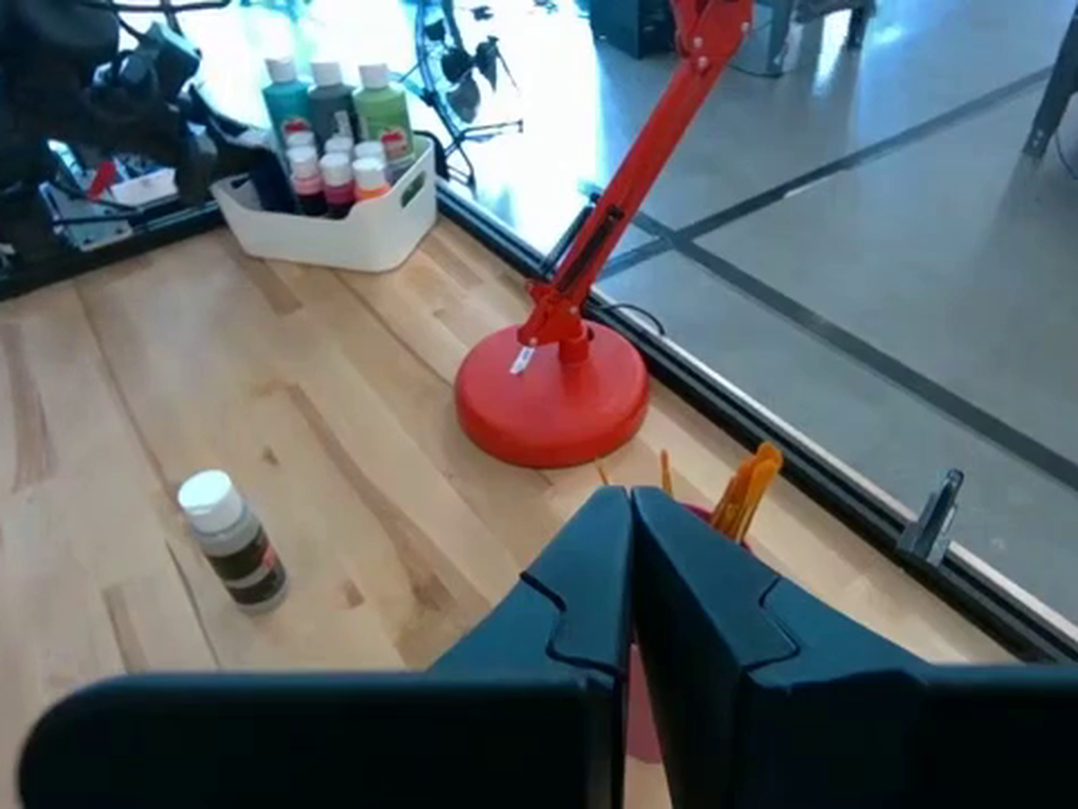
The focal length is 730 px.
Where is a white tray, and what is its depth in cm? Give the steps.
Location: (364, 243)
Edge pixels: (239, 240), (434, 196)
Apparent size = √((434 − 239)² + (240 − 196)²) = 200 px
Physical size ≈ 19.6 cm
Distance from the camera = focal length × physical size ÷ apparent size = 730 × 19.6 ÷ 200 = 71.5 cm
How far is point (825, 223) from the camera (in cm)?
234.2
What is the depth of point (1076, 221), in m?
2.291
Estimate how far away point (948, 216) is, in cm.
234.2
